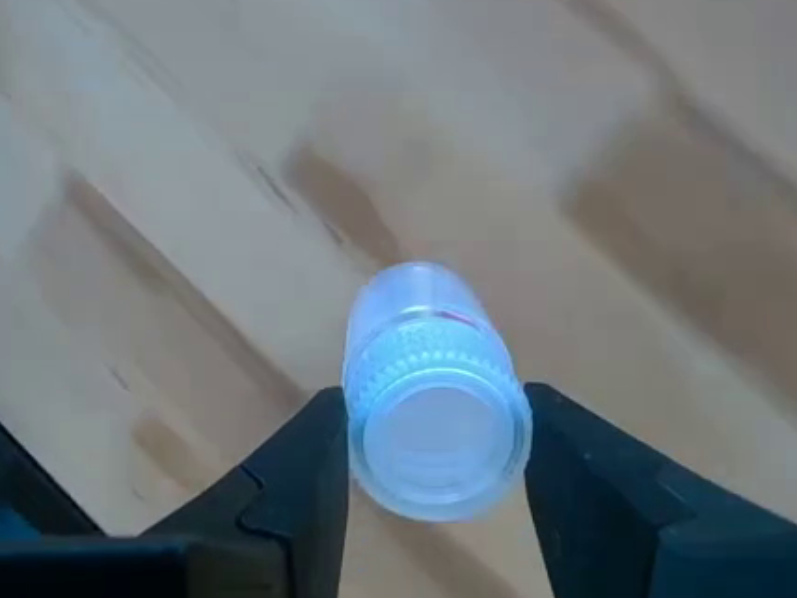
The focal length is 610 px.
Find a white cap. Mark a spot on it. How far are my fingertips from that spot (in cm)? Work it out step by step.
Where the fingertips would meet: pixel (438, 409), depth ~ 10.9 cm
White cap: pixel (432, 390), depth ~ 9.1 cm
Forward = object depth - fingertip depth = 9.1 - 10.9 = -1.8 cm
Right of the fingertips ~ -0.3 cm
Down from the fingertips ~ -0.6 cm
Distance = sqrt(forward**2 + right**2 + down**2) = sqrt((-1.8)**2 + (-0.3)**2 + (-0.6)**2) = 1.9 cm
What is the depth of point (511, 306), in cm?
16.2
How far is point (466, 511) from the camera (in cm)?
9.6
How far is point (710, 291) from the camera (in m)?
0.149
